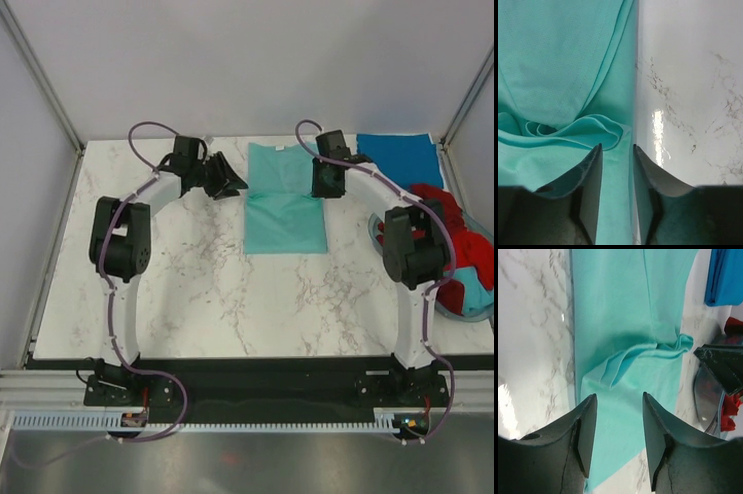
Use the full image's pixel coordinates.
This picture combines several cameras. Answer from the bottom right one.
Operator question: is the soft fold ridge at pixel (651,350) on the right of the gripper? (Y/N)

Y

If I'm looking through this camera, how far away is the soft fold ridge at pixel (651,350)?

22.7 cm

